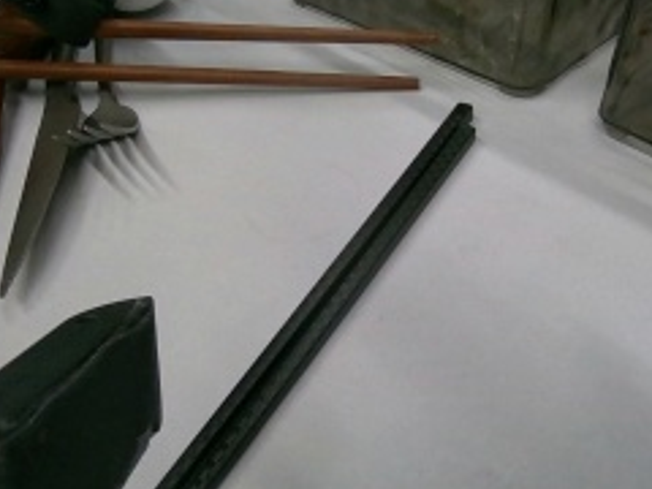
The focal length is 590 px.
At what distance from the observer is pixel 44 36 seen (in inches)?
11.42

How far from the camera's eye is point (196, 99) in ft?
0.840

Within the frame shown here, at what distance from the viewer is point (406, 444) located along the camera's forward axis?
0.137 m

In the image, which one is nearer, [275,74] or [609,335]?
[609,335]

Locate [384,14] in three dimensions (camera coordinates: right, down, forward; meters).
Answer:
(0.026, -0.098, 0.257)

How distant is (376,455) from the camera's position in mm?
136

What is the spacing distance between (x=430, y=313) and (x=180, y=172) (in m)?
0.111

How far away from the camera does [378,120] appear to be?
0.745 feet

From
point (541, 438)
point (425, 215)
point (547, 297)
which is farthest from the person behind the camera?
point (425, 215)

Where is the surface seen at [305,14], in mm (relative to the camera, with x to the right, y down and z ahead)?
(-9, -112, 296)

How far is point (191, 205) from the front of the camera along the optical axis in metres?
0.208

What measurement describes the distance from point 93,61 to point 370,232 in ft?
0.598

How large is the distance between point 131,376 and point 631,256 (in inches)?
5.60

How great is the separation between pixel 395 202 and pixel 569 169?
0.197 feet

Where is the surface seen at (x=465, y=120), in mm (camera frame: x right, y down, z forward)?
(51, -45, 213)

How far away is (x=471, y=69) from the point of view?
236mm

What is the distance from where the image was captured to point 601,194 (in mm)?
184

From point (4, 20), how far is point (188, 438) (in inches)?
9.40

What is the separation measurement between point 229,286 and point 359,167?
0.212 feet

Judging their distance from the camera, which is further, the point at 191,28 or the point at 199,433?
the point at 191,28

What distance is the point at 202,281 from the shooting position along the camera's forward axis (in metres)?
0.182

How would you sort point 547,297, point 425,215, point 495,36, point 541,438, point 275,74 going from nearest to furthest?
point 541,438
point 547,297
point 425,215
point 495,36
point 275,74

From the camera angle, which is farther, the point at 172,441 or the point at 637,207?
the point at 637,207
